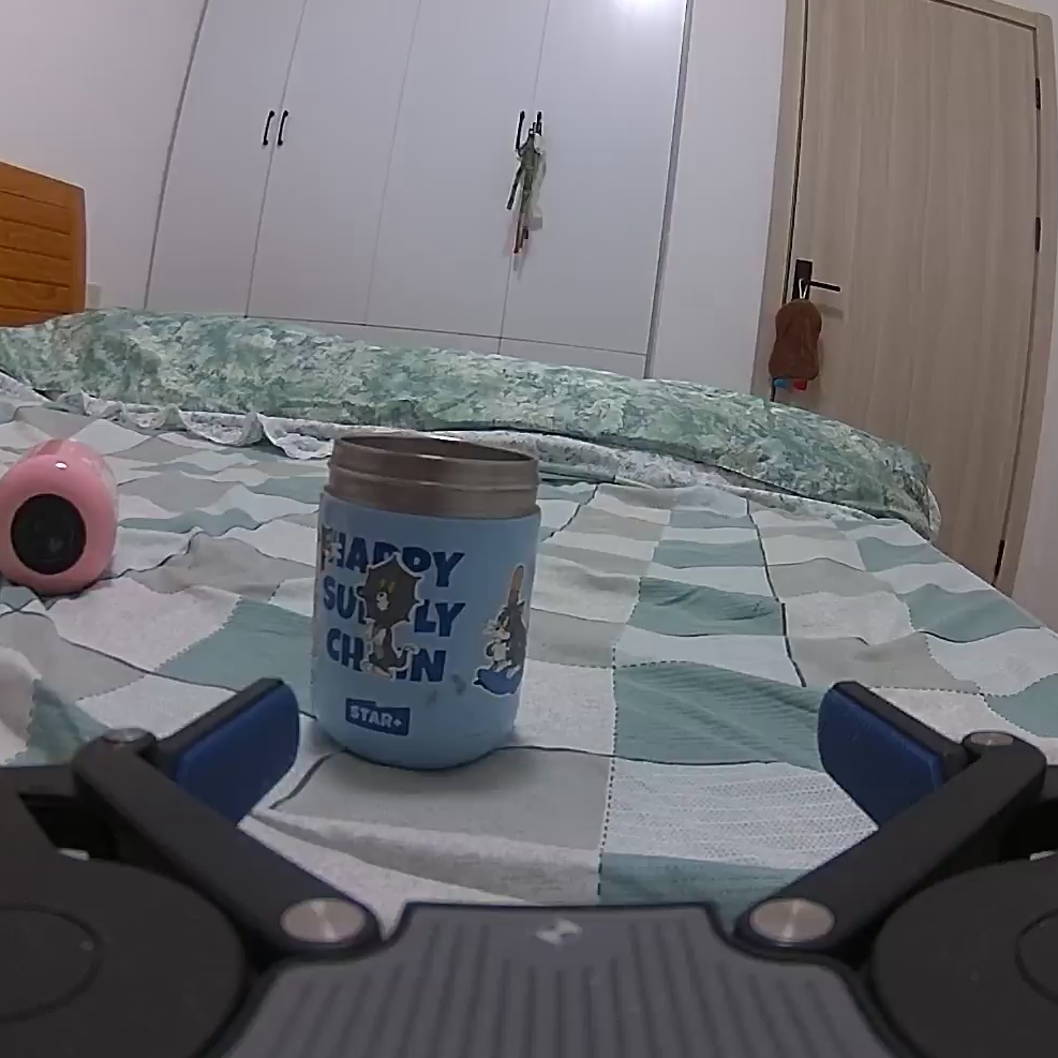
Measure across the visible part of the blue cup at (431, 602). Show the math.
Real size ~ 7.7 cm
Endpoints: (315, 591), (529, 613)
Apparent size = sqrt((529 - 315)**2 + (613 - 591)**2) = 215 px
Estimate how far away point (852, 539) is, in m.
0.795
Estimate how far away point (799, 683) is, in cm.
38.6
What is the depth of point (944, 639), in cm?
46.4
